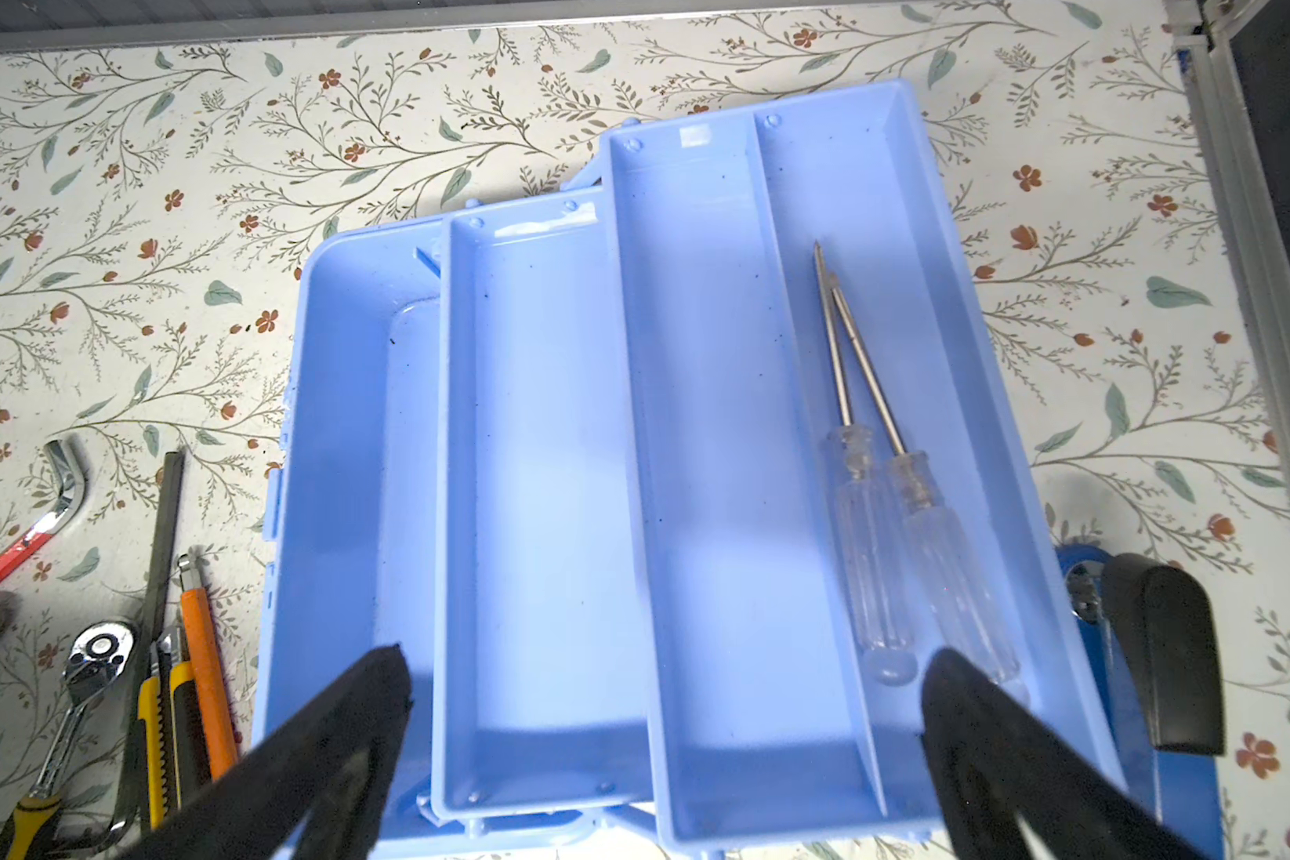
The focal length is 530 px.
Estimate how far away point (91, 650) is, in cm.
29.5
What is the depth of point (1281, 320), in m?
0.324
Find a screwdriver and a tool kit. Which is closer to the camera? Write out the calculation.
Screwdriver: at (860, 512), depth ≈ 17.1 cm
Tool kit: at (589, 495), depth ≈ 22.9 cm
Comparison: 17.1 < 22.9
Answer: screwdriver
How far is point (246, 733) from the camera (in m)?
0.292
